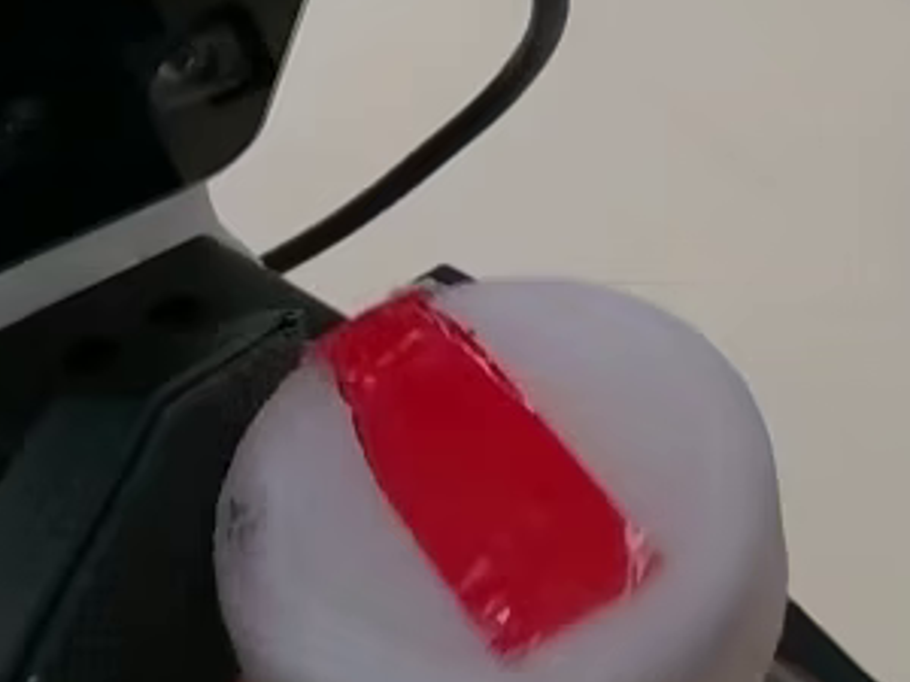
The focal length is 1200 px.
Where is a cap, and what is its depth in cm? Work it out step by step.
Location: (498, 556)
Endpoints: (219, 600), (784, 600)
Size in the image = 784 − 219 = 565 px
Real size ≈ 3.9 cm
Distance = focal length × real size / size in the image = 1200 × 3.9 / 565 = 8.3 cm
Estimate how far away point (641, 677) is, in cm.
7.5
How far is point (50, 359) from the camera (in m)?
0.126
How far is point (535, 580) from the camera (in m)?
0.079
